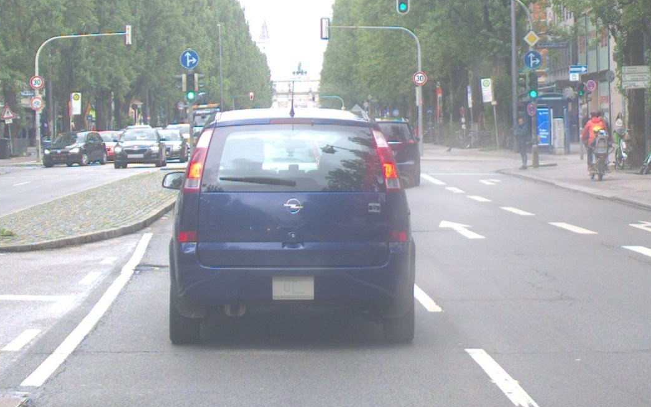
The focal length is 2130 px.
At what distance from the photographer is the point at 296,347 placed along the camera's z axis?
14168mm

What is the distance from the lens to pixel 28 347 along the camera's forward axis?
46.9 feet

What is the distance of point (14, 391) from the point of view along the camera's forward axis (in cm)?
1213

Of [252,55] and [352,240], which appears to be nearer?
[352,240]

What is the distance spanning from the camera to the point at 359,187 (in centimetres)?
1409

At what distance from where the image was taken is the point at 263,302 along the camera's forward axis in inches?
538

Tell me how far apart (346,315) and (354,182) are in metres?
1.04

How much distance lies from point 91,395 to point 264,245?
208cm

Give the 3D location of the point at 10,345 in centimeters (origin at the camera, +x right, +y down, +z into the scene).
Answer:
(-213, 96, 1441)

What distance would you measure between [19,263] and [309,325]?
951cm

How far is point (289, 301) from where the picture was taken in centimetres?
1361

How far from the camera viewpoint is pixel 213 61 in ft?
226

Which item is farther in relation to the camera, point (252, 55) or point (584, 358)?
point (252, 55)

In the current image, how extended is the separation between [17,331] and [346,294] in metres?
3.19

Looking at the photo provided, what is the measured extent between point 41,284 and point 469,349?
6647 mm

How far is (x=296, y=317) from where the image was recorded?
46.0 feet

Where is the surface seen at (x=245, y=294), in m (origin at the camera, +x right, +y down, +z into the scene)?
(-0.51, 0.58, 13.64)

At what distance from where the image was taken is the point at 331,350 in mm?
14112

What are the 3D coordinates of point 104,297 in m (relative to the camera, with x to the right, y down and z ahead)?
(-1.90, 0.80, 18.31)

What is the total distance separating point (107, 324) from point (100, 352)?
1.99 meters
